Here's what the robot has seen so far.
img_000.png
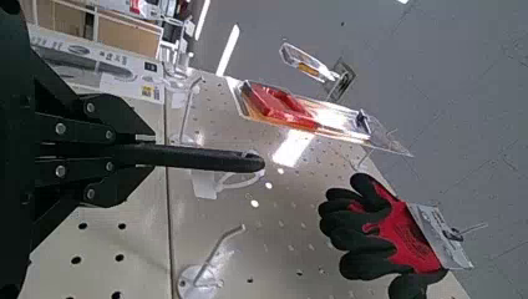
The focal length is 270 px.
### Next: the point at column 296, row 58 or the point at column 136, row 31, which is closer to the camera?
The point at column 296, row 58.

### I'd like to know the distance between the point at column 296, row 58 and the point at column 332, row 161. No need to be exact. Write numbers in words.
Twenty centimetres.

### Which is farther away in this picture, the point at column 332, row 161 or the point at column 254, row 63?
The point at column 254, row 63.

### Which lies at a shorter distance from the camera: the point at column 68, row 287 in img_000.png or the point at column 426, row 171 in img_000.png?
The point at column 68, row 287 in img_000.png.

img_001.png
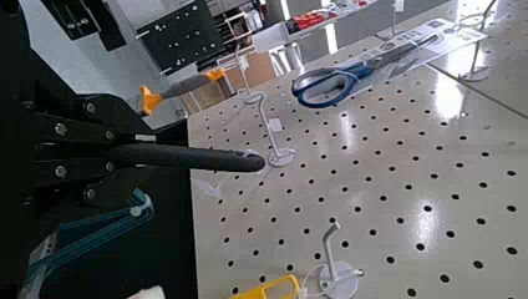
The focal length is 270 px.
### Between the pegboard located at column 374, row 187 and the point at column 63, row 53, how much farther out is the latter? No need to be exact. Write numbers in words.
One hundred seventy centimetres.

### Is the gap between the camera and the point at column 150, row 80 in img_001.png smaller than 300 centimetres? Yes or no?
No.

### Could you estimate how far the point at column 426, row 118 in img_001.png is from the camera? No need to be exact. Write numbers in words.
Thirty-four centimetres.

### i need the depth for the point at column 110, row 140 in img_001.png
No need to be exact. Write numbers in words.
Eleven centimetres.

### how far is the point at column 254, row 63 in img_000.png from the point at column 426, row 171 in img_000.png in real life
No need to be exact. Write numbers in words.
Two hundred eighteen centimetres.

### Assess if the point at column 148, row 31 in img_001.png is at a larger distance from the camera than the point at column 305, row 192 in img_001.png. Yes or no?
Yes.

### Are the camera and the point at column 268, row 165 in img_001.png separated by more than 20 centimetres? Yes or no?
Yes.

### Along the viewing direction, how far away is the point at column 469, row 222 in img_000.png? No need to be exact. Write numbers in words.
One hundred twelve centimetres.

